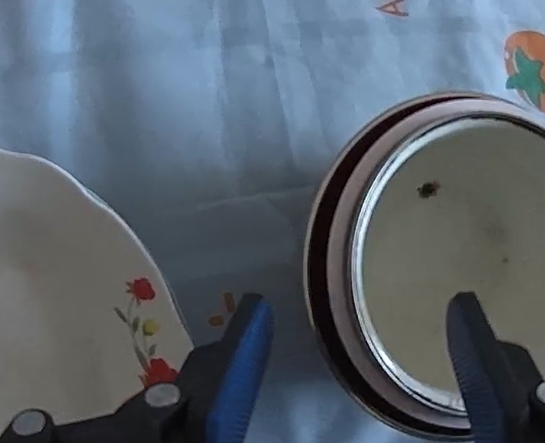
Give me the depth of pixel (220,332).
Roughly 7.8 inches

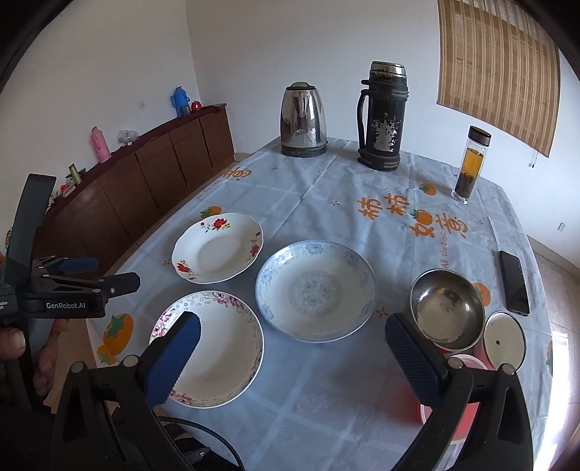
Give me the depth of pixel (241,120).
Roughly 86.4 inches

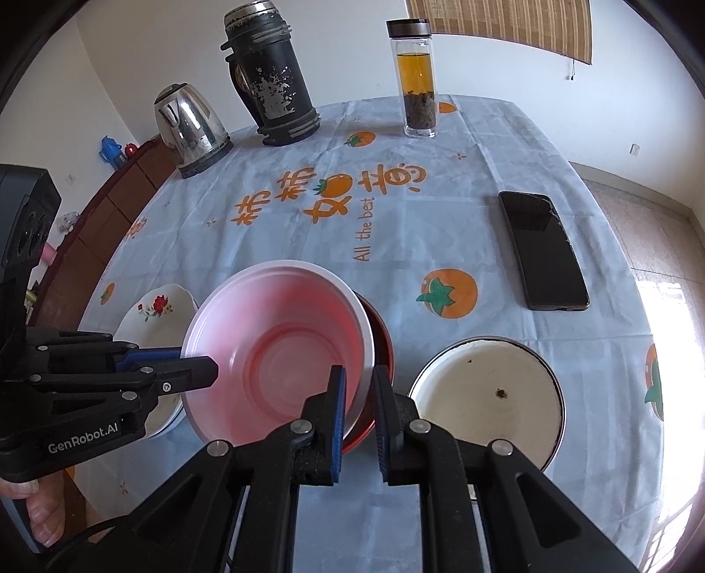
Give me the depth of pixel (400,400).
Roughly 3.8 inches

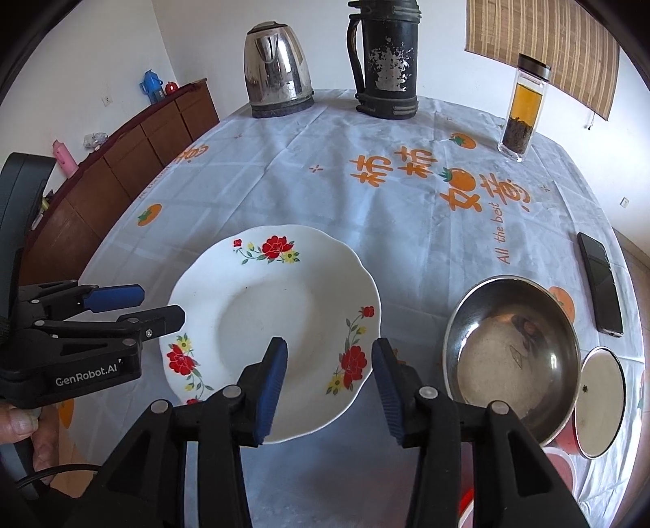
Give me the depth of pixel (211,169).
Roughly 14.9 inches

